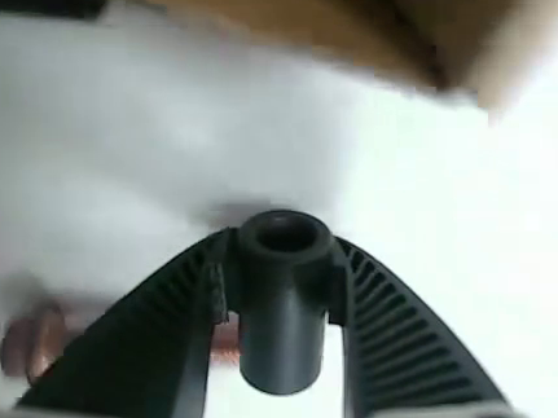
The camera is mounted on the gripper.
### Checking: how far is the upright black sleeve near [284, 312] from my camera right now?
around 12.0 centimeters

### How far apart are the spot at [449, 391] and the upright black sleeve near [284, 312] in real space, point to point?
around 4.1 centimeters

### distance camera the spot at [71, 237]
around 14.2 centimeters

